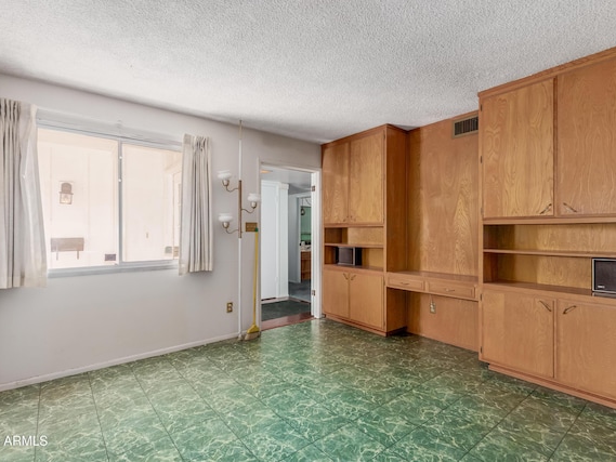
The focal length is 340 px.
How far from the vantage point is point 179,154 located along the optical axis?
147 inches

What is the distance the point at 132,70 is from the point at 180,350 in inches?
107

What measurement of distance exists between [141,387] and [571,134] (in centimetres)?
396

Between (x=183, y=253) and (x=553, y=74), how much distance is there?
3675mm

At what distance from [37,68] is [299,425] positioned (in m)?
3.29

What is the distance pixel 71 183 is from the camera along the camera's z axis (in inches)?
121

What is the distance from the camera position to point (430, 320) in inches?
157

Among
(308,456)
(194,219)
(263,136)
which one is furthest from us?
(263,136)

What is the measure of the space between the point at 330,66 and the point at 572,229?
244 cm

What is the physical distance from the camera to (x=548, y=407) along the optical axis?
2369 mm

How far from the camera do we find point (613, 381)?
2.29 meters

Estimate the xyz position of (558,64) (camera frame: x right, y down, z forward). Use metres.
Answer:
(1.92, -1.28, 2.52)

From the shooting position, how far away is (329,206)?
4.85 m

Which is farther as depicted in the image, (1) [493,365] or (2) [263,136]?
(2) [263,136]

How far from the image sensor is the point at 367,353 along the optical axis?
3.48 metres

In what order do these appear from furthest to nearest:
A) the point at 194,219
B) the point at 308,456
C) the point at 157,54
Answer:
the point at 194,219 → the point at 157,54 → the point at 308,456

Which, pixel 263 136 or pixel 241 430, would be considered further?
pixel 263 136

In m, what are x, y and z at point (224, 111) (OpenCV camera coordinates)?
(-0.89, -1.27, 3.61)

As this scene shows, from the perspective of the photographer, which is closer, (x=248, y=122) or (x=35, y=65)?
(x=35, y=65)

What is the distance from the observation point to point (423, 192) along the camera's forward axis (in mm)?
4087

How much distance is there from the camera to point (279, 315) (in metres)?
5.09

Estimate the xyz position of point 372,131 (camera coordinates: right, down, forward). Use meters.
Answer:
(0.81, -1.24, 4.17)

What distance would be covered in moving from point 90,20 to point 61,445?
8.40ft
